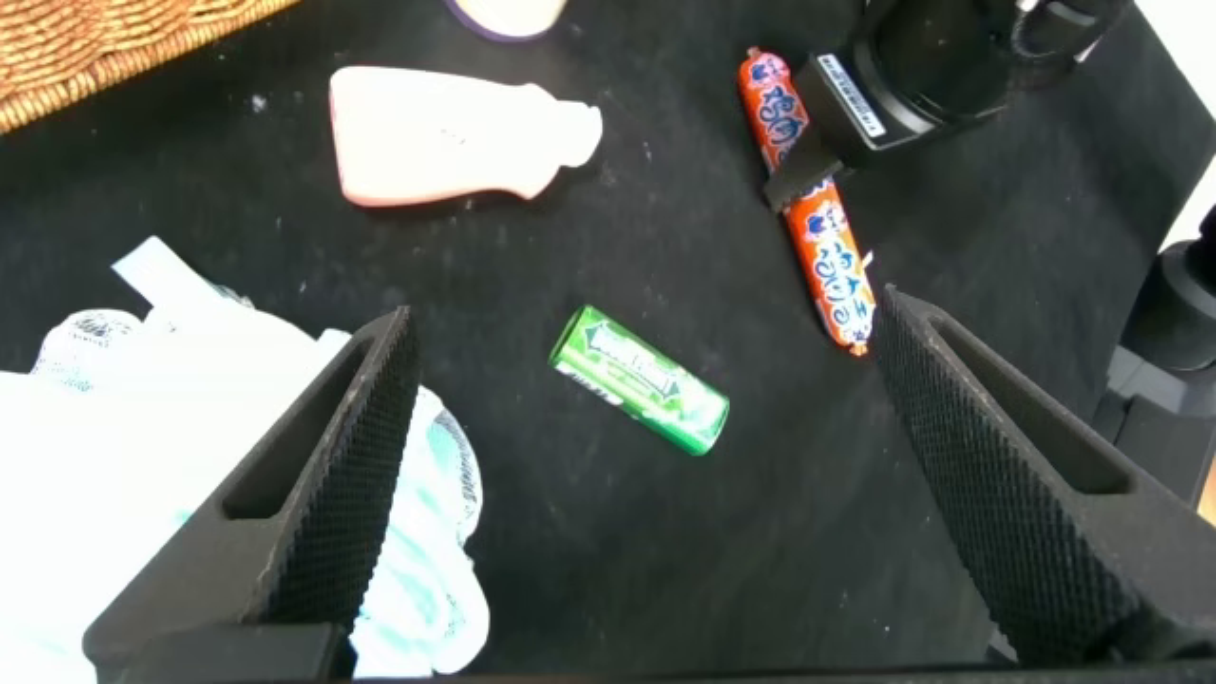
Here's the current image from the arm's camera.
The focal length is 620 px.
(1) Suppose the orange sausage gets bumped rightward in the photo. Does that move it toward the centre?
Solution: no
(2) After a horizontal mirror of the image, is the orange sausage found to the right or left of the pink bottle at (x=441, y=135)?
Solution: left
